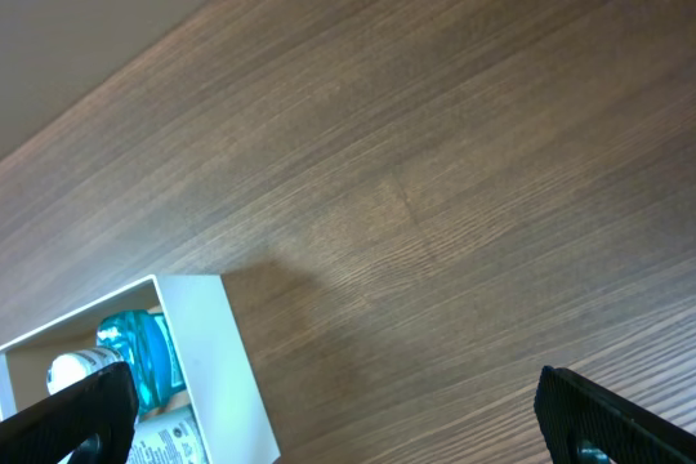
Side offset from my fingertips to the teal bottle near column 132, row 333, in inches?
left: 6.2 inches
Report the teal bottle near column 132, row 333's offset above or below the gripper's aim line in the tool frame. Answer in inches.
down: 4.8 inches
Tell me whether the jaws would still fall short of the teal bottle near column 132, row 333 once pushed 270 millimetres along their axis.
no
